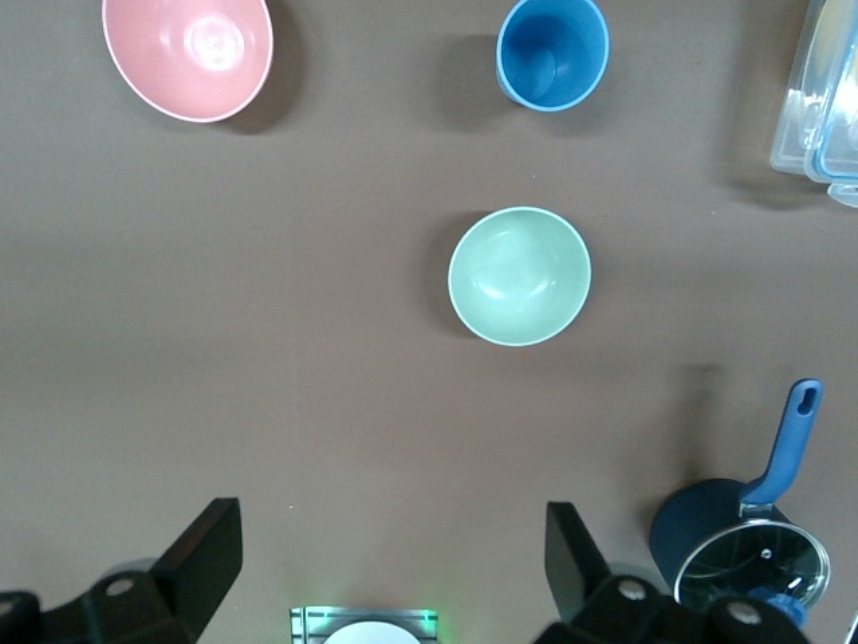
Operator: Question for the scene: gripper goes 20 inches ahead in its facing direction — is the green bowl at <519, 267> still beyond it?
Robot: No.
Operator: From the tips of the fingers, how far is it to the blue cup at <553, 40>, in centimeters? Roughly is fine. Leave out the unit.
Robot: 44
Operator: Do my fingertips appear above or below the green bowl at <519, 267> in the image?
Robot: Below.
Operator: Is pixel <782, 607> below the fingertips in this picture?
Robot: Yes.
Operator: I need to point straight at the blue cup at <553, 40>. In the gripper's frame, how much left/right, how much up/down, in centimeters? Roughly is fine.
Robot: right 12; up 27
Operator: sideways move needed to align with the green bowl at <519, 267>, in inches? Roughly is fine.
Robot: right 4
